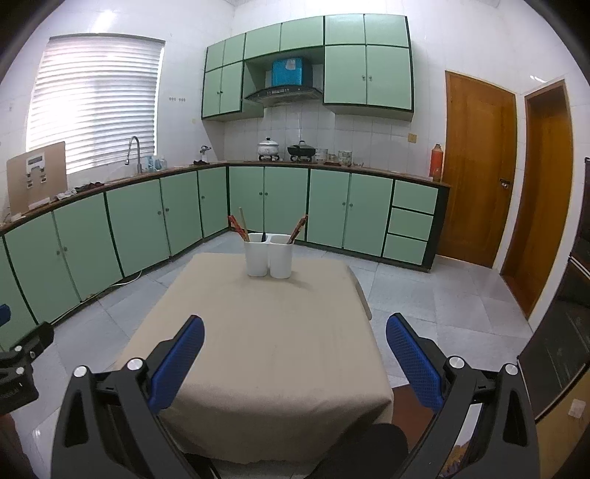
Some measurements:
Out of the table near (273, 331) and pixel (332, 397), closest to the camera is pixel (332, 397).
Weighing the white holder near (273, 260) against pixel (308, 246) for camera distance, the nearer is the white holder near (273, 260).
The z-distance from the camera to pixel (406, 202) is 5.4 ft.
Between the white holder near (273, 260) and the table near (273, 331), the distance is 0.8 ft.
